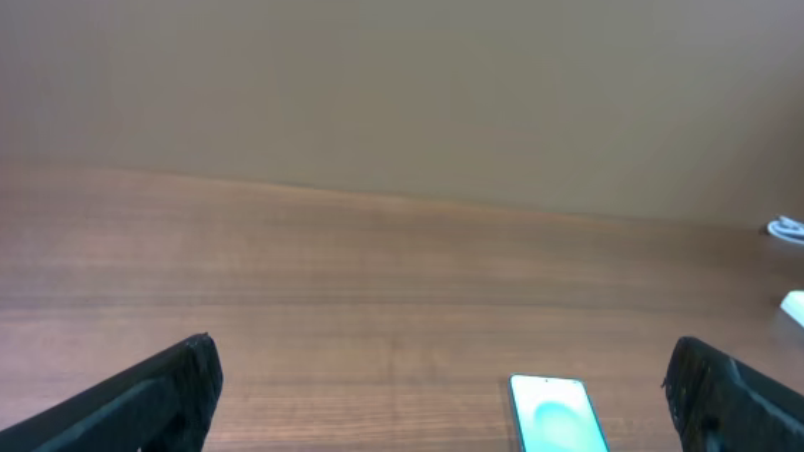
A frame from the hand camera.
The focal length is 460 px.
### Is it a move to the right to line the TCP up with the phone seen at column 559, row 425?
yes

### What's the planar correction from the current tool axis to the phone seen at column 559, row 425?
86 millimetres to the right / 251 millimetres down.

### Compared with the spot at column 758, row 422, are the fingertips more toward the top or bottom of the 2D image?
Top.

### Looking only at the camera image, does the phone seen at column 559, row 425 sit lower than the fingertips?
Yes.

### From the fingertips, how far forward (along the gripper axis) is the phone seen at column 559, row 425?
Roughly 177 millimetres.

